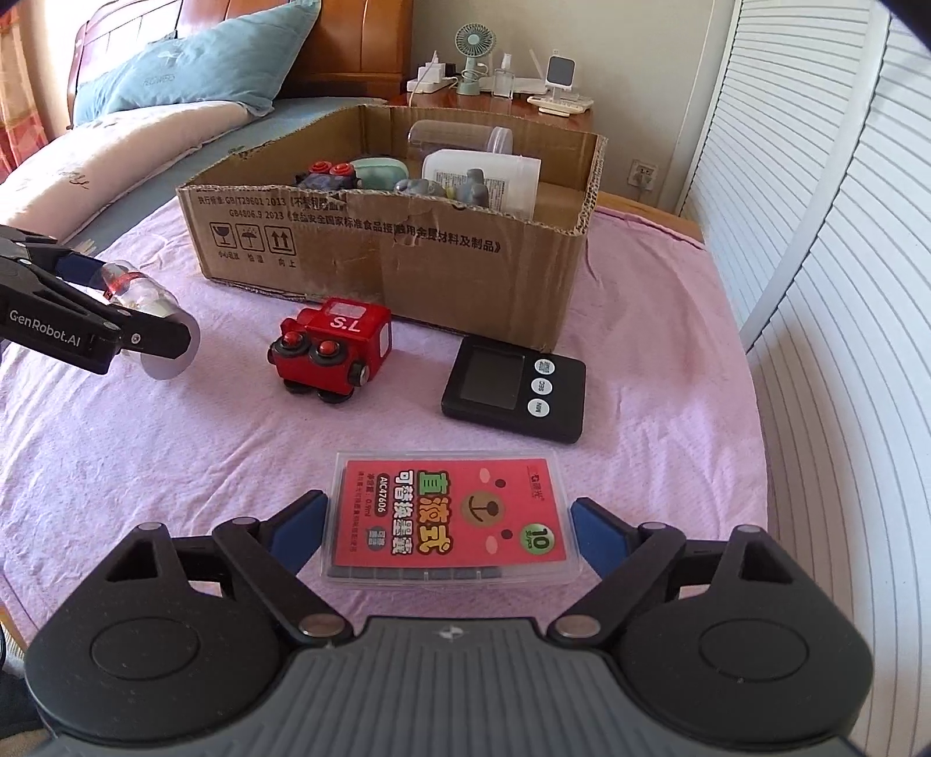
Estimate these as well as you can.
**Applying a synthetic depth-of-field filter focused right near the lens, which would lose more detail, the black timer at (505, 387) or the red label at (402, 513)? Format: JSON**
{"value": "the black timer"}

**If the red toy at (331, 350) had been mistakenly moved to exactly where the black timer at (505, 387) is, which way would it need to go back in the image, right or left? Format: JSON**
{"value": "left"}

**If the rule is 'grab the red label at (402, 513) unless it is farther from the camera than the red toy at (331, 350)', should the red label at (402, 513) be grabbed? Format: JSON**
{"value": "yes"}

